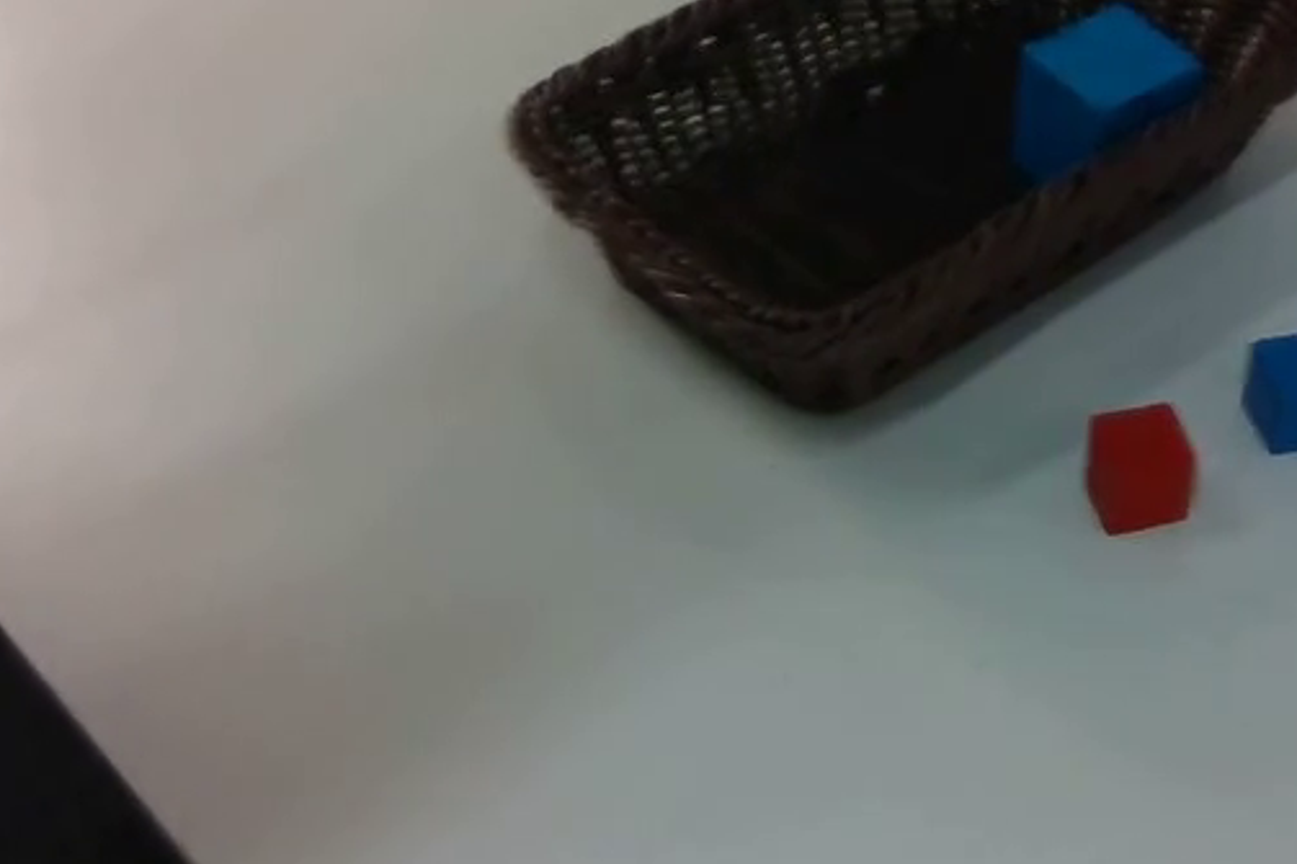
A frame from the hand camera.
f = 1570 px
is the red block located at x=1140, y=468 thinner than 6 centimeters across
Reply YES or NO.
YES

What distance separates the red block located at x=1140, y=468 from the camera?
Maybe 51.4 centimeters.

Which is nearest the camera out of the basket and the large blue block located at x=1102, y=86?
The basket is the nearer one.

